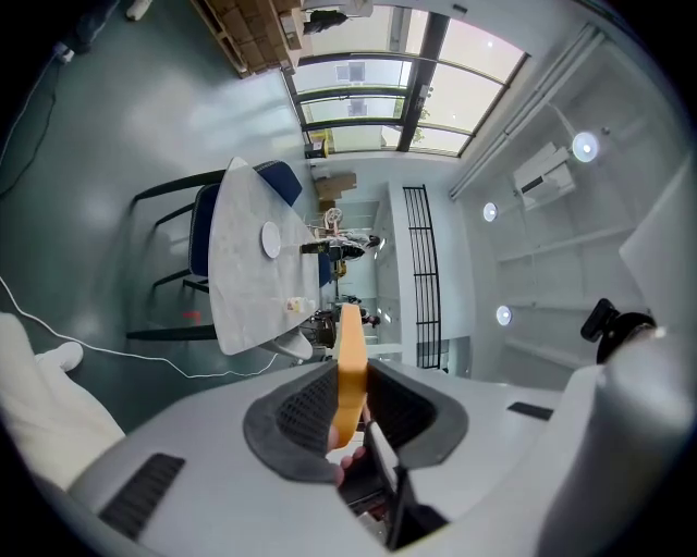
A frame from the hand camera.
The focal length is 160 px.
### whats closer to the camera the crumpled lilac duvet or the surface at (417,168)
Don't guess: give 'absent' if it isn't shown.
absent

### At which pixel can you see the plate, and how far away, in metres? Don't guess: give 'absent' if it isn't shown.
(270,240), 0.64 m

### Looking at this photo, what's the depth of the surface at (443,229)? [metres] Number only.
4.79

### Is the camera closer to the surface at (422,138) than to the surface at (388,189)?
Yes.

